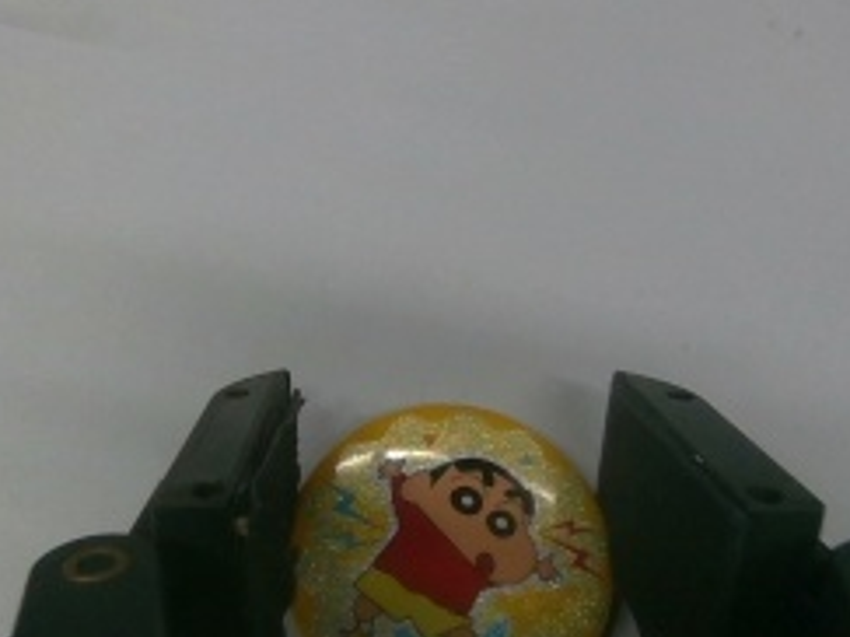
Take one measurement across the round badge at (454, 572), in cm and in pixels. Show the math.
Real size ≈ 3.6 cm
Edges: (299, 572), (610, 572)
Size in pixels = 610 - 299 = 311 px
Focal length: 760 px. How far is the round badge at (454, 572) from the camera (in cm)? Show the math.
Depth = focal length · real size / size in pixels = 760 · 3.6 / 311 = 8.8 cm
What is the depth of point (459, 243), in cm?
13.3
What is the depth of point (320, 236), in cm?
13.3
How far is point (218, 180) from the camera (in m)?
0.138
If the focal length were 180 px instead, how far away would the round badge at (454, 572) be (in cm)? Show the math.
Depth = focal length · real size / size in pixels = 180 · 3.6 / 311 = 2.1 cm
